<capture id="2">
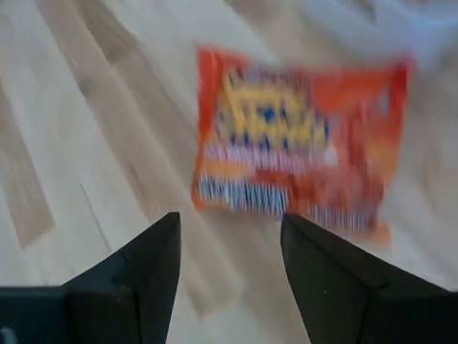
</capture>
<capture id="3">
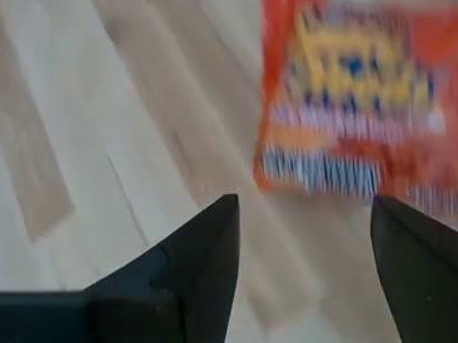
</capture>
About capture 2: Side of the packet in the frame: right.
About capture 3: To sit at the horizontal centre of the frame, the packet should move left.
